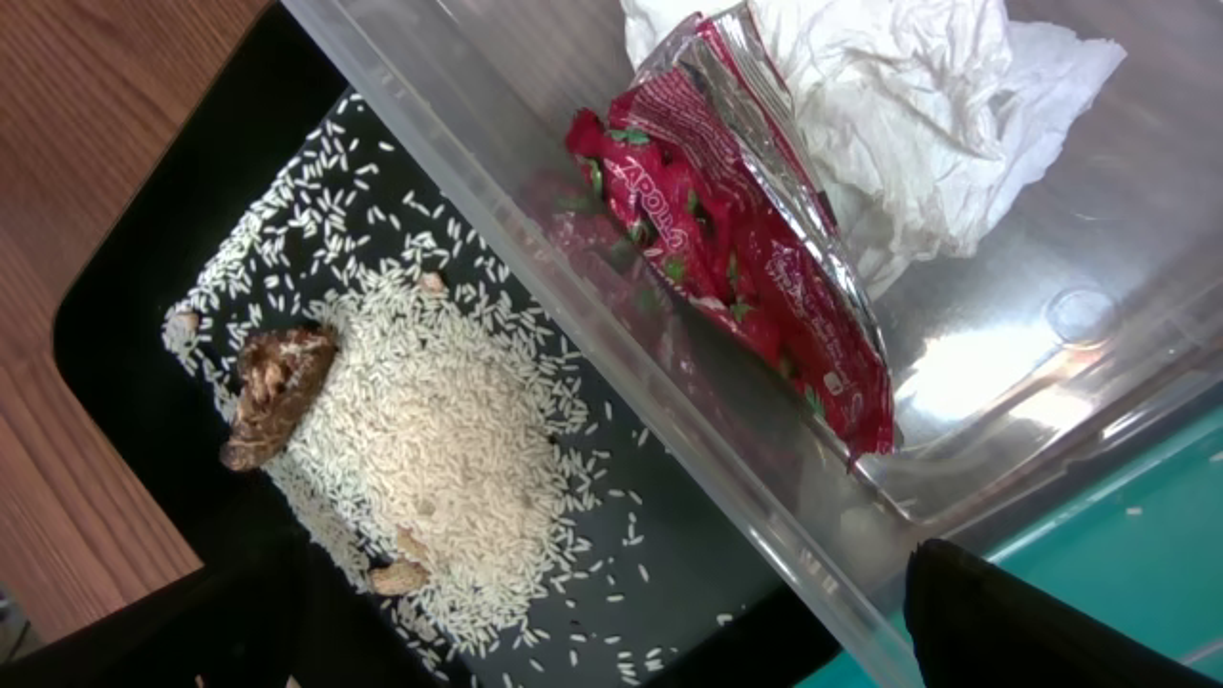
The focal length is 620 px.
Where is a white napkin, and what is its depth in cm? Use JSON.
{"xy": [944, 88], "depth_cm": 16.1}
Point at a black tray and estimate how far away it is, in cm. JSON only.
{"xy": [278, 86], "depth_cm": 22.5}
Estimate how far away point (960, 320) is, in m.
0.193
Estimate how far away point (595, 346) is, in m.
0.121
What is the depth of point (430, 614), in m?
0.256
